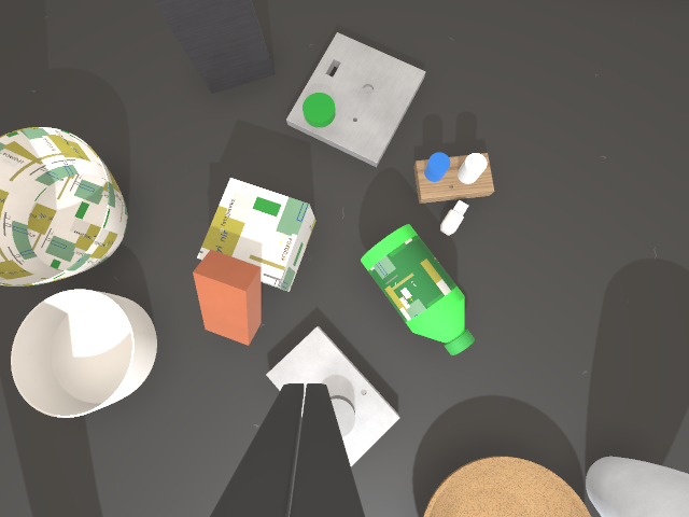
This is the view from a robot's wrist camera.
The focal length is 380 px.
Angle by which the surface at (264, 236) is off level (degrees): 0 deg
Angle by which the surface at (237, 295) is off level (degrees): 56 deg
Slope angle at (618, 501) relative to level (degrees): 83 deg
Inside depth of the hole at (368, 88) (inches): 0.2 inches
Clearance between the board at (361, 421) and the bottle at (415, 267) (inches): 2.8 inches
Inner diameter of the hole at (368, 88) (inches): 0.5 inches
